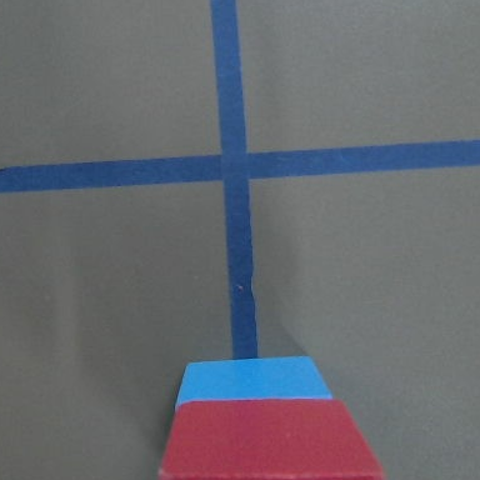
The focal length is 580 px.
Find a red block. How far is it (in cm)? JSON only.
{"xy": [238, 453], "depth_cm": 14.3}
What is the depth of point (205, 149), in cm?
22.6
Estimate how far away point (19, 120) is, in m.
0.23
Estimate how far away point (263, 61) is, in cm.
22.6
